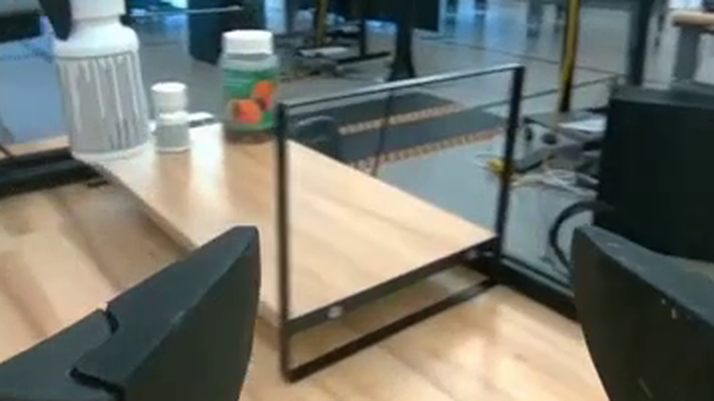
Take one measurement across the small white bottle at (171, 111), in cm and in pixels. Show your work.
Real span ≈ 7.0 cm
Endpoints: (169, 82), (174, 149)
Span in pixels = √((174 - 169)² + (149 - 82)²) = 67 px
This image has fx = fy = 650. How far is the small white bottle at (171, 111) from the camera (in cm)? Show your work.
Depth = focal length × real span / span in pixels = 650 × 7.0 / 67 = 67.9 cm
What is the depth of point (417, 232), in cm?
50.5
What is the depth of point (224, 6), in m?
4.42
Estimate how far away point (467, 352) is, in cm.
43.7
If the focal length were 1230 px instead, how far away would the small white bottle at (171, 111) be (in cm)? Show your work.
Depth = focal length × real span / span in pixels = 1230 × 7.0 / 67 = 128.5 cm
